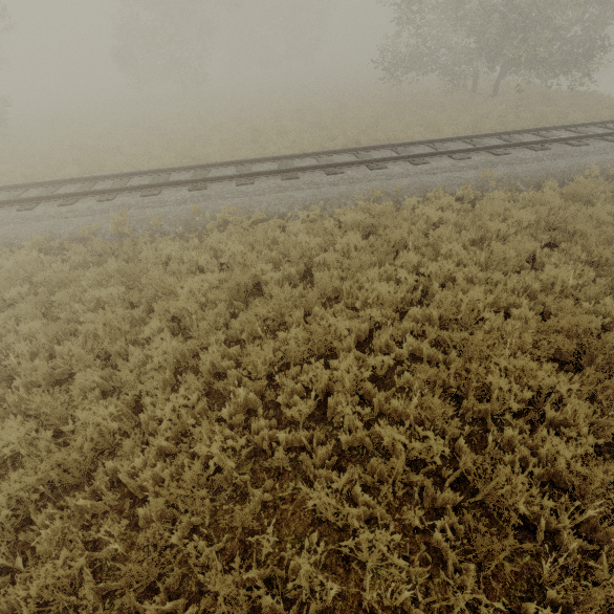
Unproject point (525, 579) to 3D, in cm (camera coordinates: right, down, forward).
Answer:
(199, 247, 308)

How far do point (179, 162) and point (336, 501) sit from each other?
13.7 metres

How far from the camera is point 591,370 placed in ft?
13.7

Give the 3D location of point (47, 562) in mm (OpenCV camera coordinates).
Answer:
(-2440, 2398, 3270)

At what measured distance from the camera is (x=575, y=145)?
10774 millimetres

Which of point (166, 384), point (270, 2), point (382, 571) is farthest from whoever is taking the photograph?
point (270, 2)

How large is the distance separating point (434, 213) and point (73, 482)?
8.21m

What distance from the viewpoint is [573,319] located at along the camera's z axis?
477 centimetres

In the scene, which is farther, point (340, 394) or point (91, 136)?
point (91, 136)

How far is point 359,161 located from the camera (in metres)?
10.5

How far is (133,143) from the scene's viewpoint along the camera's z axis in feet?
57.4

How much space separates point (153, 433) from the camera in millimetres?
4462

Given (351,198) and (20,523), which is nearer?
(20,523)

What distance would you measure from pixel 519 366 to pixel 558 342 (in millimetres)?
1205

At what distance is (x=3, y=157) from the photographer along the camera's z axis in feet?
50.2

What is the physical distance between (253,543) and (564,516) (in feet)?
10.4

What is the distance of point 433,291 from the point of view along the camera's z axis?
563cm

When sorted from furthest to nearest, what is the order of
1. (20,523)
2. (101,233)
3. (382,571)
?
1. (101,233)
2. (20,523)
3. (382,571)

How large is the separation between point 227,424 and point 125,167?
42.7ft

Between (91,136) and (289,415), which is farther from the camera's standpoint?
(91,136)

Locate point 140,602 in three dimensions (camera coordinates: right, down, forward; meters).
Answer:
(-1.52, 2.71, 3.18)

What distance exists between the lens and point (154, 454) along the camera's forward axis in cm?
403

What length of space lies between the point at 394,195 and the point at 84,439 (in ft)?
28.4
